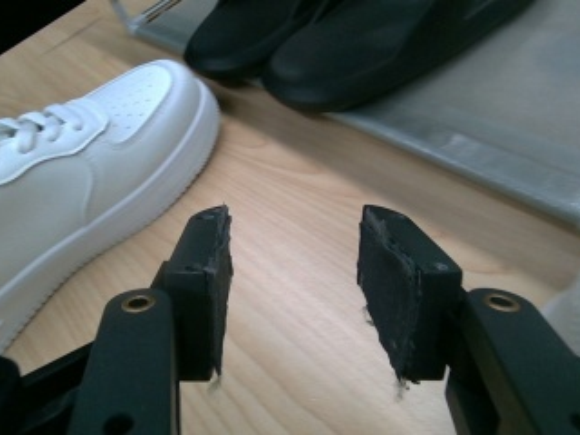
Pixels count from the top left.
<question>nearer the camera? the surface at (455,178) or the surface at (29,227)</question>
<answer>The surface at (29,227) is closer to the camera.</answer>
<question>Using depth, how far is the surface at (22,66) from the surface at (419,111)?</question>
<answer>Looks like 17.7in.</answer>
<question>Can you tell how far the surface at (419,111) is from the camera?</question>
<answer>Estimated at 10.3in.</answer>
